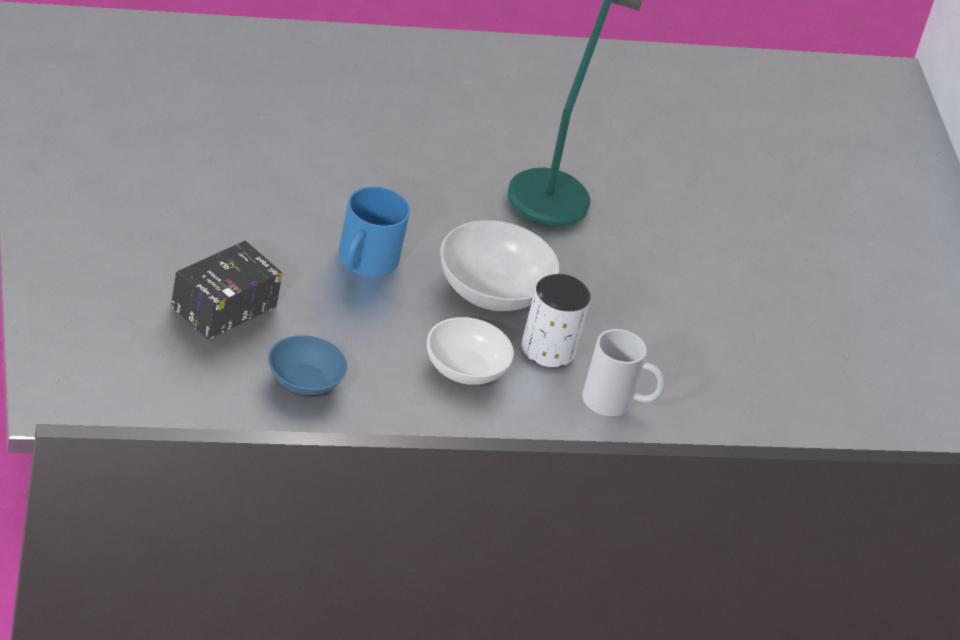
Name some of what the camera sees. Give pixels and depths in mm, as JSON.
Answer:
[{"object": "bowl", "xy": [307, 364], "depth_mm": 3986}]

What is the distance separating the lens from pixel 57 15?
4.46 metres

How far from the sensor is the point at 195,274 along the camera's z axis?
157.06 inches

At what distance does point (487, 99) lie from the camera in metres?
4.50

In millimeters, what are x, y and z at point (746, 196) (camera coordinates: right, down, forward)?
(388, -180, 4434)

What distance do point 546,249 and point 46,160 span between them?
27.64 inches

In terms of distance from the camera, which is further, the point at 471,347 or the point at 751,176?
the point at 751,176

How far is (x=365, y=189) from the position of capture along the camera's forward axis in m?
4.15

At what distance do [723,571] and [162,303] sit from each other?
2.932ft

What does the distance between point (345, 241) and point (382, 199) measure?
8.1cm

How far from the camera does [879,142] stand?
4.59 metres

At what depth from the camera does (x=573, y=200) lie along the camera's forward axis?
4324 millimetres

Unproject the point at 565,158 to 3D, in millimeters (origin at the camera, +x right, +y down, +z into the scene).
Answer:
(124, -235, 4423)

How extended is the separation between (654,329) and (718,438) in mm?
217

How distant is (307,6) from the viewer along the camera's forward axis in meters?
5.69

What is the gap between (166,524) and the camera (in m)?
3.40

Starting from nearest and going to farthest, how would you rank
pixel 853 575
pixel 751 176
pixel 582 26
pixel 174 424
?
pixel 853 575
pixel 174 424
pixel 751 176
pixel 582 26

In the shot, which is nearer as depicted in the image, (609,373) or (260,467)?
(260,467)
